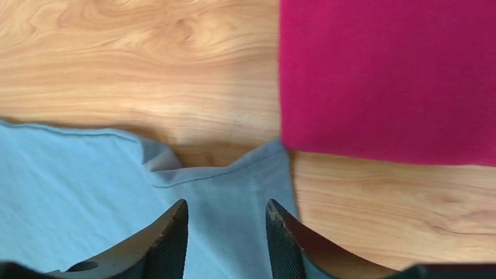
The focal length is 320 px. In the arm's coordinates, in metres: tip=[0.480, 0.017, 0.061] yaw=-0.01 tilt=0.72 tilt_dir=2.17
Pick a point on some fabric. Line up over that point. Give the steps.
Fabric: at (389, 51)
Going straight down, the gripper lands at: (257, 184)
Error right in the image ≈ 0.060 m
Error up in the image ≈ 0.070 m
Image right, in the arm's axes = (cos(yaw), sin(yaw)) = (cos(-0.01), sin(-0.01)) = (1.000, -0.010)
Image up, in the arm's axes = (-sin(yaw), cos(yaw)) = (0.010, 1.000)
Move = error right · image right + error up · image up = 0.060 · (1.000, -0.010) + 0.070 · (0.010, 1.000) = (0.061, 0.069) m
New position = tip + move = (0.480, 0.017) + (0.061, 0.069) = (0.541, 0.086) m
Distance to move = √(0.061² + 0.069²) = 0.092 m
Lined up before moving (within 0.02 m)? 0.092 ≥ 0.02, so no
